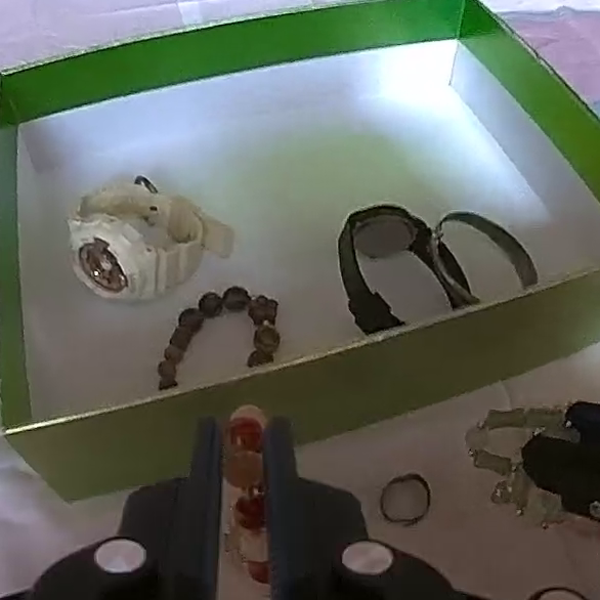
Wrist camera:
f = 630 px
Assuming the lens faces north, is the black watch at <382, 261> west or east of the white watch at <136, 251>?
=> east
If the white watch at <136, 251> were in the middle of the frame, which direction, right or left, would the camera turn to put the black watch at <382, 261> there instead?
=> right
